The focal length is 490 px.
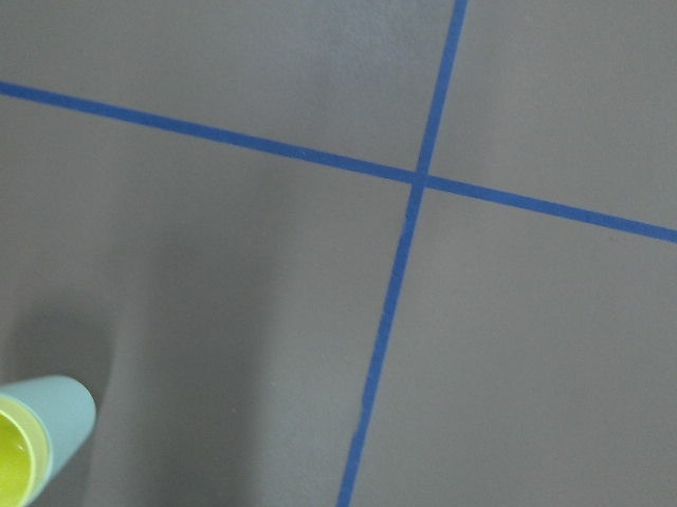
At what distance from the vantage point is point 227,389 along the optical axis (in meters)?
0.371

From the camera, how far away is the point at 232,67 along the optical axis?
1.230 ft

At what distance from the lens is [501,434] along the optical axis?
381 mm

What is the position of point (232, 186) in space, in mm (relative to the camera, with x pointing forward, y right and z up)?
(374, -82, 50)

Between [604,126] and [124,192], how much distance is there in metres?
0.379

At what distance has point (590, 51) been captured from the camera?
38.8 cm

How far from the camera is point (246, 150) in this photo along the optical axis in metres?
0.375

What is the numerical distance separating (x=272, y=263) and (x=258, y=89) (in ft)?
0.442

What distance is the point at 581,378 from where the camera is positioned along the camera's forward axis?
385mm

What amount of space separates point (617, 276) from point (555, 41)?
193mm

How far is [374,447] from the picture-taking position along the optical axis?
1.236ft

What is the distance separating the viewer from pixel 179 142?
1.221 feet

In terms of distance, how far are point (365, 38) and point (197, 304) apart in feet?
0.799

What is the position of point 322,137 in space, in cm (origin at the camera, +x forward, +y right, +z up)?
(37.7, -1.3, 8.8)

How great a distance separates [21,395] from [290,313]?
179 mm

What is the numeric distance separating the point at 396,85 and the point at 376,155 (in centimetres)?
5.8

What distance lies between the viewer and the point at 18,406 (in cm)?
27.9

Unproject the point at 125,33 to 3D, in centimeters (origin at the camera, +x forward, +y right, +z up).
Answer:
(37.2, -16.3, 16.7)
